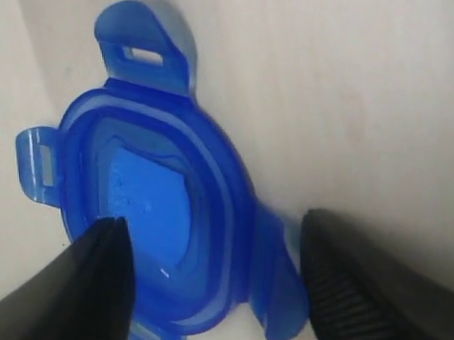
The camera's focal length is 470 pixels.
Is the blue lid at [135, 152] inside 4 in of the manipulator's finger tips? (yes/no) Yes.
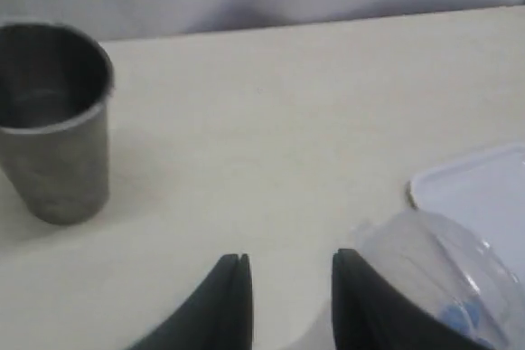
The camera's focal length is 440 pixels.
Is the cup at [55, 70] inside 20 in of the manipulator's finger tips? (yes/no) Yes.
